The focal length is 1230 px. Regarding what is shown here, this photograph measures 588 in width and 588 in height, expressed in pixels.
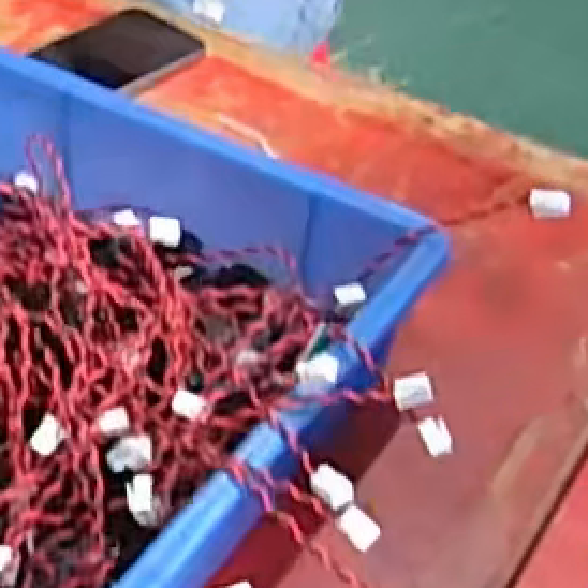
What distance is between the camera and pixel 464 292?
0.663m

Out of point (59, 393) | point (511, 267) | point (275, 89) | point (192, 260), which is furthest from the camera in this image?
point (275, 89)

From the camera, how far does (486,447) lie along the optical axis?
22.64 inches

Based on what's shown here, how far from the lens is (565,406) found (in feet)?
1.960

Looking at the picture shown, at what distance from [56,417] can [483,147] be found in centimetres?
36.8

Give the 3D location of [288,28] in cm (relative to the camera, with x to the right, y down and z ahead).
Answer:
(-0.5, -23.9, 112.1)

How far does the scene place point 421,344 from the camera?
63.3 cm

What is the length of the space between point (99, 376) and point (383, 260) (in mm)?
147

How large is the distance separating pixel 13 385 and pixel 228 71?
36.2 cm

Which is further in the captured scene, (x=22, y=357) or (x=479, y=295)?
(x=479, y=295)

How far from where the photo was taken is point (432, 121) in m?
0.777

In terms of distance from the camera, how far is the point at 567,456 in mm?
572

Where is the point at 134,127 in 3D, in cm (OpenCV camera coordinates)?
(-8.2, -8.5, 62.7)

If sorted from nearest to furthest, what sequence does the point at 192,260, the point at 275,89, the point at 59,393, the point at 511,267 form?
1. the point at 59,393
2. the point at 192,260
3. the point at 511,267
4. the point at 275,89

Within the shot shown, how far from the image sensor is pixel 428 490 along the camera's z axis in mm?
556

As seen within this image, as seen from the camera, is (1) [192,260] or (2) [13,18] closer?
(1) [192,260]

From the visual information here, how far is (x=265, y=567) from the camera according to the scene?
501mm

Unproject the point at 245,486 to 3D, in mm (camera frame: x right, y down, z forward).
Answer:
(-18, 70, 448)

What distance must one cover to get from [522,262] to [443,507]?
7.23 inches

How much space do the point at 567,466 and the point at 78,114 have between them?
0.977 ft

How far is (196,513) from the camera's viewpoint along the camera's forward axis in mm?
440

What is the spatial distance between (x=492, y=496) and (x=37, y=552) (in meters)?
0.202

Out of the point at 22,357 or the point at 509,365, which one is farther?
the point at 509,365
